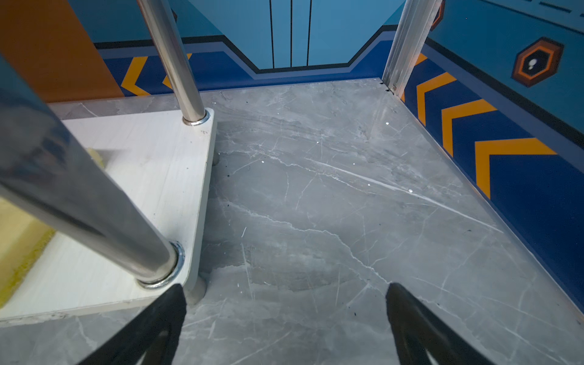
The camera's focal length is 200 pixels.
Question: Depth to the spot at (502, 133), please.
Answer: 27.3 cm

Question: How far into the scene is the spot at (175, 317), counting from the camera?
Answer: 8.7 cm

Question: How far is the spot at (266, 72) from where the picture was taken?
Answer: 44.3 cm

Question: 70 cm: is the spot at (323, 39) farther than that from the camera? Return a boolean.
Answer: false

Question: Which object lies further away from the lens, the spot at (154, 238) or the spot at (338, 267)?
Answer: the spot at (338, 267)

